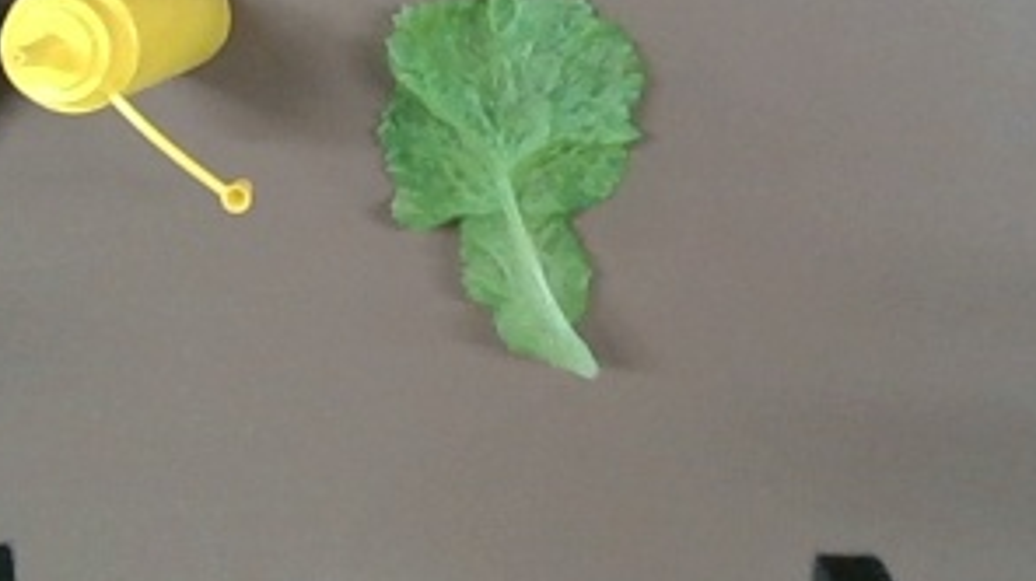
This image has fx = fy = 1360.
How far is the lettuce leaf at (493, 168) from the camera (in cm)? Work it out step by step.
Real size ≈ 10.4 cm
Edges: (382, 149), (613, 190)
Apparent size = sqrt((613 - 382)^2 + (190 - 149)^2) = 235 px
Distance = focal length * real size / apparent size = 1360 * 10.4 / 235 = 60.2 cm
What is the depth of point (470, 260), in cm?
59.6
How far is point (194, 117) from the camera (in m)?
0.611
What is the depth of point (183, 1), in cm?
54.5
